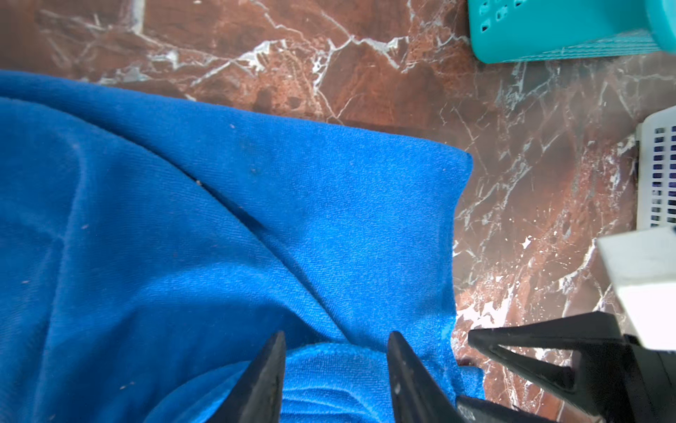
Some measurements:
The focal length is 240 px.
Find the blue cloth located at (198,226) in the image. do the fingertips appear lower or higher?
lower
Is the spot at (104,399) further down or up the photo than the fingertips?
down
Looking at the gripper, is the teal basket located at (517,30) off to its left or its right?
right
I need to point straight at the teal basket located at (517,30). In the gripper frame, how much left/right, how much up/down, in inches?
4.7 inches right and 4.6 inches up
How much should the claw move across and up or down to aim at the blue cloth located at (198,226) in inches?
2.6 inches left and 1.1 inches up
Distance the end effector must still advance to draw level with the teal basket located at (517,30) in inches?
around 4.8 inches
